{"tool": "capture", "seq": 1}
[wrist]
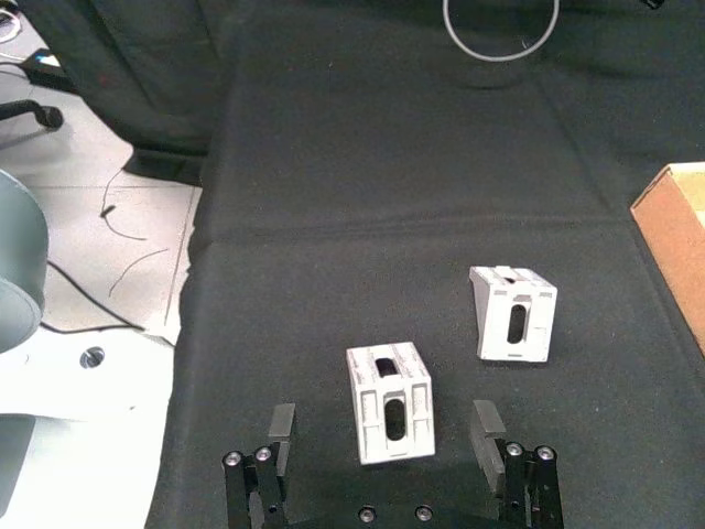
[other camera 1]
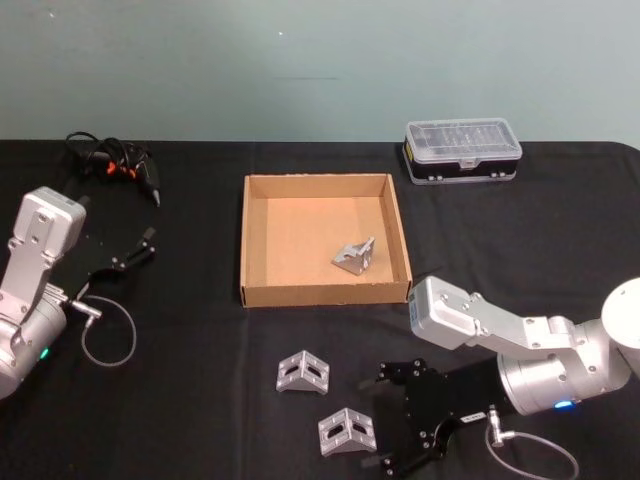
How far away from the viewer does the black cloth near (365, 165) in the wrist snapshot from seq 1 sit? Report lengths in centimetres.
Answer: 29.3 cm or so.
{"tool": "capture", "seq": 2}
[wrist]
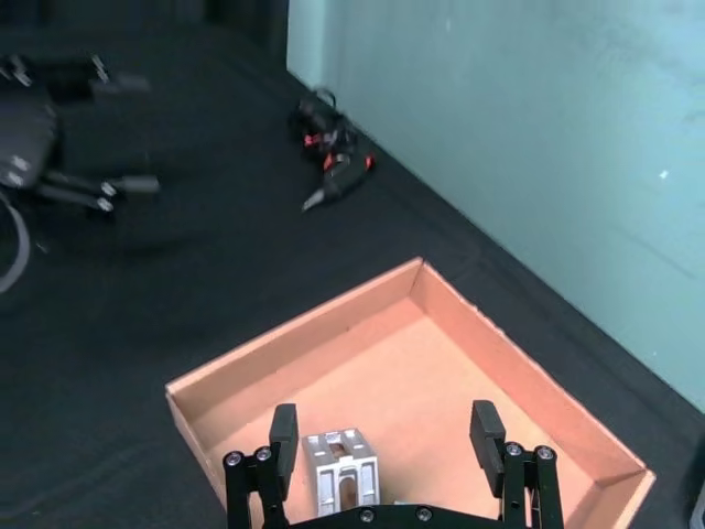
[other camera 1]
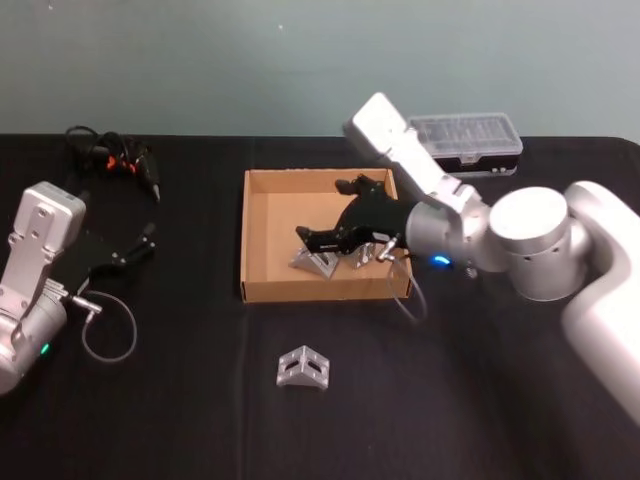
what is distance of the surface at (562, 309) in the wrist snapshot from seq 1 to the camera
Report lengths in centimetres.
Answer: Estimated at 24.2 cm.
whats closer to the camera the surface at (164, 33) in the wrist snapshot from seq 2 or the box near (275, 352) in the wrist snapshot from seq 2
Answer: I'd say the box near (275, 352) in the wrist snapshot from seq 2.
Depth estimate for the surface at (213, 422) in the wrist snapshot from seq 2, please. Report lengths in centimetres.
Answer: Estimated at 25.9 cm.
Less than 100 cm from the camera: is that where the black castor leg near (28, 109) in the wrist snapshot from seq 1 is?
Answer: No.
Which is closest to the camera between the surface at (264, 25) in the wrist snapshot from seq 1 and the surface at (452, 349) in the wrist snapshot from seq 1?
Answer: The surface at (452, 349) in the wrist snapshot from seq 1, I think.
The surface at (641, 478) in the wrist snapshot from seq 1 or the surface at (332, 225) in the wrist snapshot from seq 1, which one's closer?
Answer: I'd say the surface at (641, 478) in the wrist snapshot from seq 1.
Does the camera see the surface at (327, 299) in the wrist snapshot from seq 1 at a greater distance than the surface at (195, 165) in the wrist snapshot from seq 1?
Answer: No.
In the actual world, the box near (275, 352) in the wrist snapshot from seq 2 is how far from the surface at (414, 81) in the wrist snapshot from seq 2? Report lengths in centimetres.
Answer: My estimate is 67.8 cm.
